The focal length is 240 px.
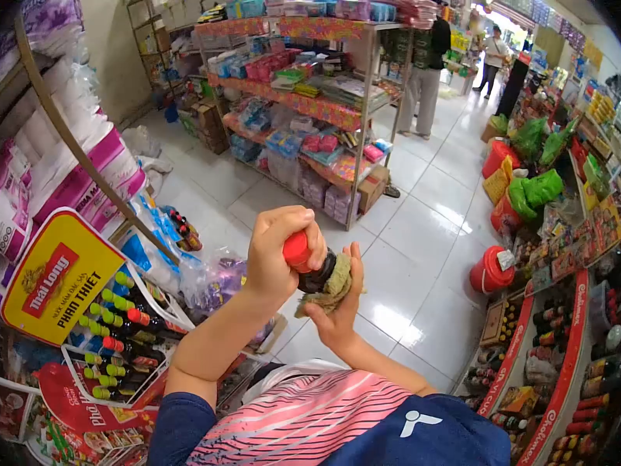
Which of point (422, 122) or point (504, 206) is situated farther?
point (422, 122)

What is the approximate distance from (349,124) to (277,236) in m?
0.871

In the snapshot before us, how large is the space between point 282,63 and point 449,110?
7.585 feet

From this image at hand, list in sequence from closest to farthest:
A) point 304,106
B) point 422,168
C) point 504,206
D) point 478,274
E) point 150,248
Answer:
point 150,248
point 304,106
point 478,274
point 504,206
point 422,168

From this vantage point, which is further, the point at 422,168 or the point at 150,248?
the point at 422,168

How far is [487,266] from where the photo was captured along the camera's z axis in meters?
1.104

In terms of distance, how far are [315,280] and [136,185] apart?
524 mm

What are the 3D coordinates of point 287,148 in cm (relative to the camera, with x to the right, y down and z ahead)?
(-12.4, -46.6, 126.0)

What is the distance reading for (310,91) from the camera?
0.898 m

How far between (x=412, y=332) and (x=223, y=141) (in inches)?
75.89

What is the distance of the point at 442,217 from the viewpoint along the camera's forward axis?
1.555 metres

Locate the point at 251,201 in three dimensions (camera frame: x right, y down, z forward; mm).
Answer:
(-444, -238, 1747)

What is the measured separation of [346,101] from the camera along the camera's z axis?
85.3cm

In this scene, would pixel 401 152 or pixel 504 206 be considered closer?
pixel 504 206

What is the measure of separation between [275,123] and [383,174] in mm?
701

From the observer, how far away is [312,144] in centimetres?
120.8

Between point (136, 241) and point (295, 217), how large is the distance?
2.354 ft

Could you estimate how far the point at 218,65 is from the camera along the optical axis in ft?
3.635

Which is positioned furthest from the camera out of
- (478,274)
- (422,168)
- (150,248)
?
(422,168)

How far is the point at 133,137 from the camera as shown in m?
1.662

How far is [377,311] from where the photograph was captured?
4.273 ft

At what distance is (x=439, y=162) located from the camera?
1.796 m

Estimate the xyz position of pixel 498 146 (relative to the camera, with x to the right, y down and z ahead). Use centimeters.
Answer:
(166.0, -76.8, 151.2)
